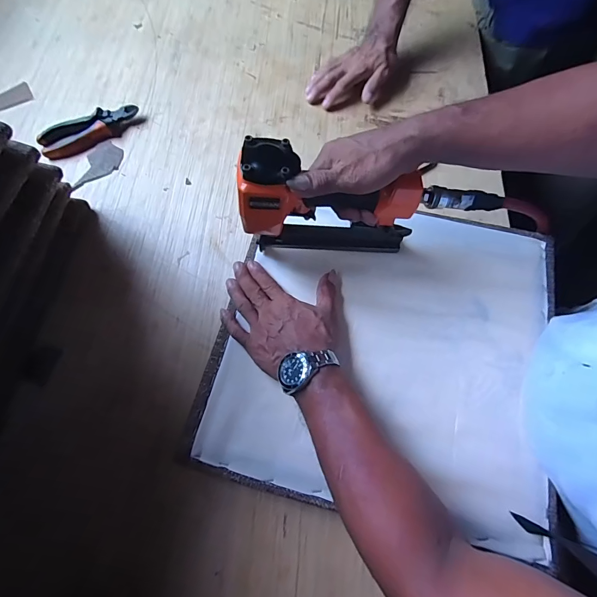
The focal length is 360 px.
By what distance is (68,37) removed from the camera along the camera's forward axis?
2.318ft

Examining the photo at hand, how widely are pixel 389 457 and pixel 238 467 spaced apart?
0.567ft

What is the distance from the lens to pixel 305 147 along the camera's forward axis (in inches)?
24.29

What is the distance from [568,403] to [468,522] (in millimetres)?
177

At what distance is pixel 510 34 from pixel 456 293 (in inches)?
23.21

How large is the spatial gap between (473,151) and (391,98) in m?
0.397

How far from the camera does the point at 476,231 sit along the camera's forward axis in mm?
503

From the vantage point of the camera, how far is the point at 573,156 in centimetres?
31.3

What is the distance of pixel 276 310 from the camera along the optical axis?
0.436m

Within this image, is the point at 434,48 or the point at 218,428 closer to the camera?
the point at 218,428

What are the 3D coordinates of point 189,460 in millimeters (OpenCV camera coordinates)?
(-122, 181, 402)

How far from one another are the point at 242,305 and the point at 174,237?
0.616 ft

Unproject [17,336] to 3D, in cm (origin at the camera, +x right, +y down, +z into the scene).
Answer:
(-35.7, 4.8, 45.7)

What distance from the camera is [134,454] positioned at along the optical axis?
439mm

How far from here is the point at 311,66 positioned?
26.93 inches

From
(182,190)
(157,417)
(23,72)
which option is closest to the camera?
(157,417)

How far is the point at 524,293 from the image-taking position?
1.542 feet

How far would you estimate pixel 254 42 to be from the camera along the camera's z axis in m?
0.702

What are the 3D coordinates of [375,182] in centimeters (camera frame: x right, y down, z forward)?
(7.4, -11.2, 34.8)

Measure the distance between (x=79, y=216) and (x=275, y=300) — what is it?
339 millimetres

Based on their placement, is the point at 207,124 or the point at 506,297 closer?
the point at 506,297

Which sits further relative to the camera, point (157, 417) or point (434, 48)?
point (434, 48)

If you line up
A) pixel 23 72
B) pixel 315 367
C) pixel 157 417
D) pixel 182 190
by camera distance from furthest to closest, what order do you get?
1. pixel 23 72
2. pixel 182 190
3. pixel 157 417
4. pixel 315 367
